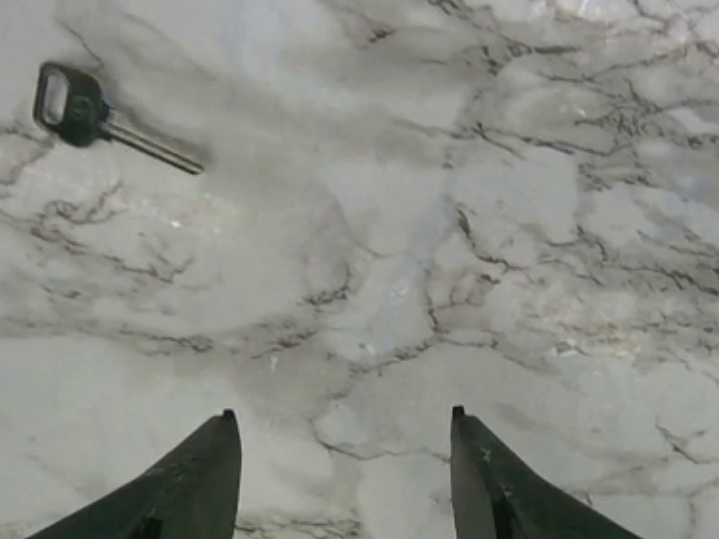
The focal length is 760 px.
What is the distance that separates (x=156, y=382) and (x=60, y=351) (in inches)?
1.35

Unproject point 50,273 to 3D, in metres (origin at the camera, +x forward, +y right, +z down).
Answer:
(0.252, -0.102, 0.002)

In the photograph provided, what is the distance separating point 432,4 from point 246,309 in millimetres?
113

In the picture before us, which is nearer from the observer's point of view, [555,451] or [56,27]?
[56,27]

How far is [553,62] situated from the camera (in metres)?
0.231

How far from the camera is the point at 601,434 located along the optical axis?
0.274 meters

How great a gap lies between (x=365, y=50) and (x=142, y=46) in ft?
0.215

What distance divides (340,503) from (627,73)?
0.181 meters

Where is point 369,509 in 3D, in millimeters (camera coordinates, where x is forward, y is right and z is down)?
(285, 4, 93)

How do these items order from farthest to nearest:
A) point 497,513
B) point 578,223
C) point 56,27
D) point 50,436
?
1. point 50,436
2. point 578,223
3. point 56,27
4. point 497,513

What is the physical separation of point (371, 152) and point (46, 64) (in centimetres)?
10.0

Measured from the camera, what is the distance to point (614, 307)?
257 millimetres

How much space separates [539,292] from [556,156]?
46 millimetres

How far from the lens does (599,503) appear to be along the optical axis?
285 mm

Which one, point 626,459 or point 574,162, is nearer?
point 574,162

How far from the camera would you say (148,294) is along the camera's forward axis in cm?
25.5

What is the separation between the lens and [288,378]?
266 mm

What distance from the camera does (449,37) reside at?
0.228m

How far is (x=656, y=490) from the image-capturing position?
0.283m

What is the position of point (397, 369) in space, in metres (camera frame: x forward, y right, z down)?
(0.265, 0.014, 0.035)

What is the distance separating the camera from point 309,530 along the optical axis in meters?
0.288

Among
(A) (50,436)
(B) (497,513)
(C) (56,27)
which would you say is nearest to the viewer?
(B) (497,513)

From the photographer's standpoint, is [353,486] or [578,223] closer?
[578,223]
